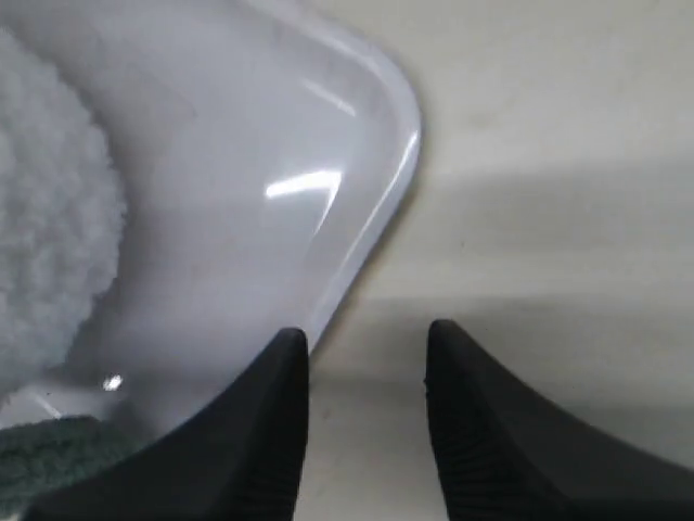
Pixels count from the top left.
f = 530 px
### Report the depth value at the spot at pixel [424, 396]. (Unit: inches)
6.4 in

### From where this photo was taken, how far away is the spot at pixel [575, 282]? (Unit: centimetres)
14.8 cm

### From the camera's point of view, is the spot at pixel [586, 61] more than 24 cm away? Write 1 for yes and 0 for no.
0

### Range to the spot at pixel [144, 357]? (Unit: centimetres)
19.2 cm

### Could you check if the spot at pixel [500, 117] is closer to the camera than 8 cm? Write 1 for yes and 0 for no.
0

